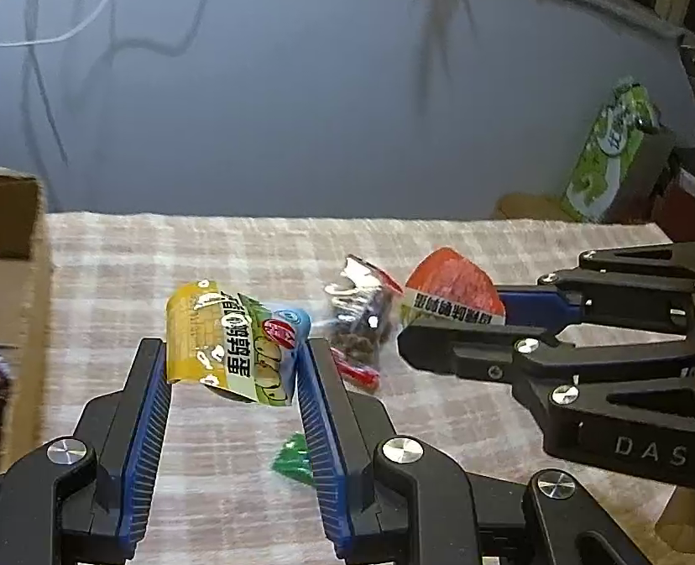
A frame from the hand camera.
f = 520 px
| range delta the point at (557,157) minus the cardboard box at (30,300) | 797 mm. |
| true distance the cardboard box at (30,300) to the green bag at (609,149) | 1019 mm. |
| the point at (26,127) to the point at (557,157) straight line | 989 mm. |
